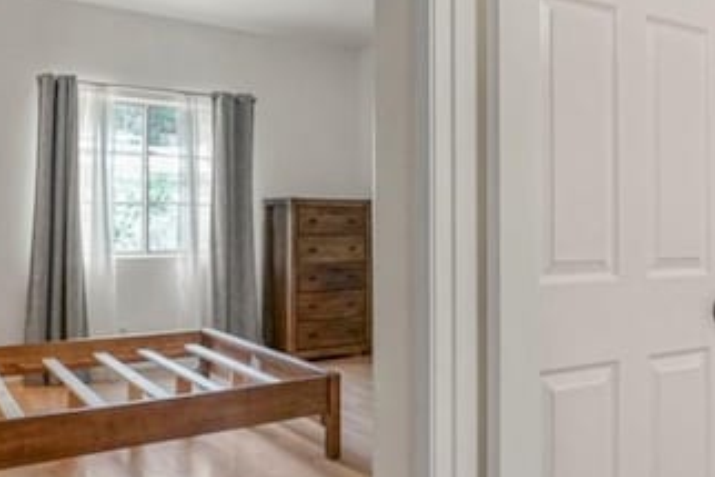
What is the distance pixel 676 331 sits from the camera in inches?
60.2

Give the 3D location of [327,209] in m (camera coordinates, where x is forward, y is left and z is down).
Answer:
(5.16, 0.25, -0.24)

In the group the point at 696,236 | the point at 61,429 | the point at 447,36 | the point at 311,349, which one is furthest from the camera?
the point at 311,349

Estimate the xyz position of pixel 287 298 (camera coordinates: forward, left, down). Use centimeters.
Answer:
(512, 56, 46)

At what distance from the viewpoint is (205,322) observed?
5047 mm

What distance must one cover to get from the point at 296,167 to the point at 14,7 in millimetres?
2402

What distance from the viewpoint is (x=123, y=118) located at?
4690 millimetres

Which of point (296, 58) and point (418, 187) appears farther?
point (296, 58)

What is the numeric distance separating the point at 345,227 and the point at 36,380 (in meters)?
2.49

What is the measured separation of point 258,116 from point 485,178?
168 inches

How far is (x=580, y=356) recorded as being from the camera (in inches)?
53.9

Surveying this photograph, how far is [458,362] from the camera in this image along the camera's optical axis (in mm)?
1234

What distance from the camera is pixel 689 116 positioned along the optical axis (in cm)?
156

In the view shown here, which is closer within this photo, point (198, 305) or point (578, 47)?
point (578, 47)

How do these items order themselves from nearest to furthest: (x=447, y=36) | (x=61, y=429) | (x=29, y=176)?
1. (x=447, y=36)
2. (x=61, y=429)
3. (x=29, y=176)

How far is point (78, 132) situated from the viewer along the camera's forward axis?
174 inches

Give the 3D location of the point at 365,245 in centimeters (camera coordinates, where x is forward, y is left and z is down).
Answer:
(540, -5, 5)

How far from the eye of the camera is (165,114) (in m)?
4.87

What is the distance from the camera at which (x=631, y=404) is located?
57.3 inches

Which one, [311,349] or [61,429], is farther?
[311,349]

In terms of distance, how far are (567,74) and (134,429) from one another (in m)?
1.95

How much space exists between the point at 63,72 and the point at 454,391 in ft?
13.6

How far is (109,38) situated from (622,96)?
13.5 feet
